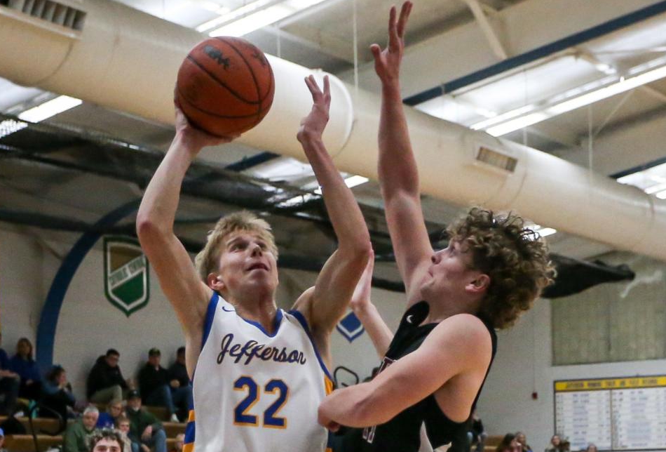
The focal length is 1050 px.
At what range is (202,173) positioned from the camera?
1077cm

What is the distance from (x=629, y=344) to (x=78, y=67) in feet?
49.6

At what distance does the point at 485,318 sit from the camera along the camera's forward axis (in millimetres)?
3057

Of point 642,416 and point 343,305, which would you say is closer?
point 343,305

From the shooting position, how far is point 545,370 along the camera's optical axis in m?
21.4

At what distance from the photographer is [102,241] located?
16.1m

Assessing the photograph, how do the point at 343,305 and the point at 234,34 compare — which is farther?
the point at 234,34

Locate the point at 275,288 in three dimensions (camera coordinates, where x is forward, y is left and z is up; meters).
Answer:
(3.53, 0.19, -0.21)

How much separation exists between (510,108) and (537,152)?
180 centimetres

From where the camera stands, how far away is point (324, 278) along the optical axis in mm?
3400

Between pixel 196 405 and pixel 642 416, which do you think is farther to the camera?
pixel 642 416

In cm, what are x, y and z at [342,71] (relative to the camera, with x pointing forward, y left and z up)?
(1288, -12, 190)

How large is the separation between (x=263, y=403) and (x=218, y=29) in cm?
785

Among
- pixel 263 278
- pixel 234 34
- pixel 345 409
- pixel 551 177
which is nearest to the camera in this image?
pixel 345 409

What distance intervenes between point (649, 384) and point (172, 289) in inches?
722

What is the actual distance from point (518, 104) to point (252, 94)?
1115 centimetres

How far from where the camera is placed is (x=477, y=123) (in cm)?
1432

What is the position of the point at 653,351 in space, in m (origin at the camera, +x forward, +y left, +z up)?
(20.10, -6.13, -2.40)

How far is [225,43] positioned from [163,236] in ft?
2.57

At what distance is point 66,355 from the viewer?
51.1 ft

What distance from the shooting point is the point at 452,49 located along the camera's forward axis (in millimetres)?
12118

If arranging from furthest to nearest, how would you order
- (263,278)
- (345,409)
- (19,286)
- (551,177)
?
(19,286), (551,177), (263,278), (345,409)

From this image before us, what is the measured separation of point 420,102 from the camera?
1313cm
